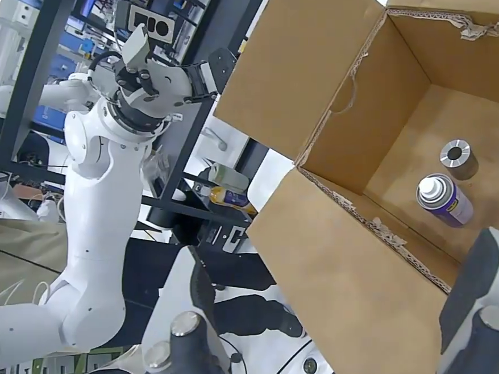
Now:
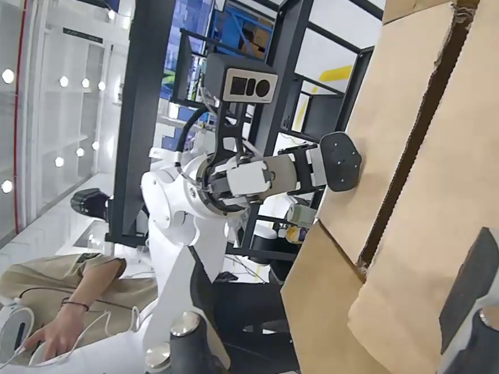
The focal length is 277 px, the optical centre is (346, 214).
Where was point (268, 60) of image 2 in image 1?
[209, 7]
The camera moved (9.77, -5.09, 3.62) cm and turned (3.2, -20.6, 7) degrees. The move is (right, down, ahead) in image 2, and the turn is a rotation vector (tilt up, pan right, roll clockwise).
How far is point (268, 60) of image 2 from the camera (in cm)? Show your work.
In image 1: (209, 7)
Lens distortion: too large to triangulate
Estimated depth ≈ 94.5 cm
